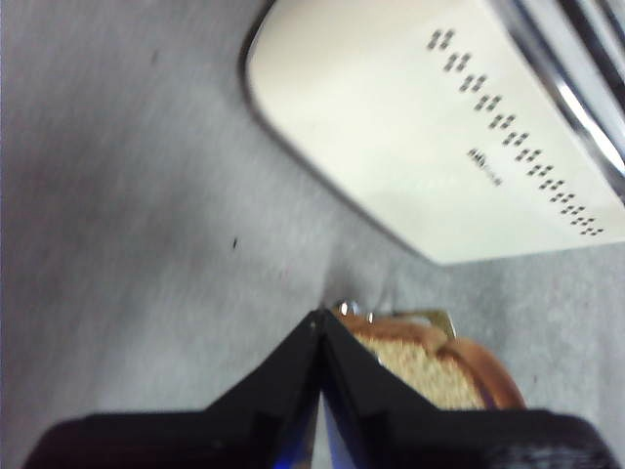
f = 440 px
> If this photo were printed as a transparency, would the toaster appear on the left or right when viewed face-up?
right
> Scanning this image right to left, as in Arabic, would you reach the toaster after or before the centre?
before
